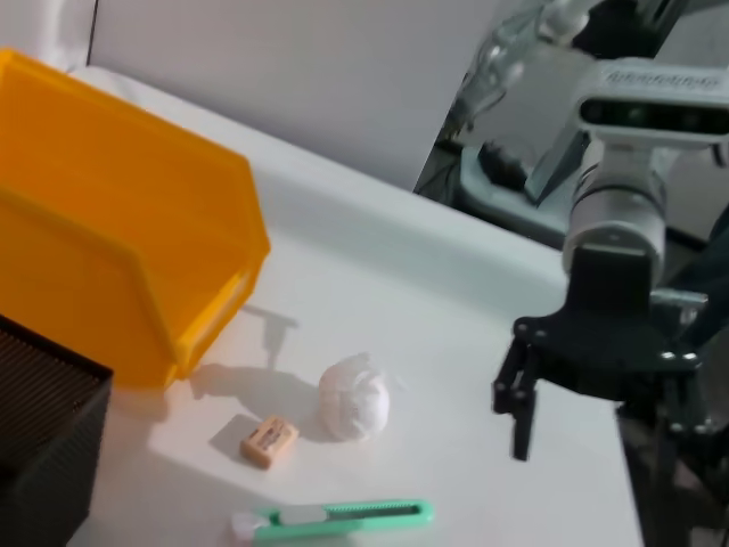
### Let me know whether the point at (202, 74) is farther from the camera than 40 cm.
yep

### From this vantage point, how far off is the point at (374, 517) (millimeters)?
405 mm

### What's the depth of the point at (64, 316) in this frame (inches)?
15.7 in

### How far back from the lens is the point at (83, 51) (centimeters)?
76.6 cm

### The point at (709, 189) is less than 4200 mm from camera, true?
yep

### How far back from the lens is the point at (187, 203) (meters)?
0.483 m

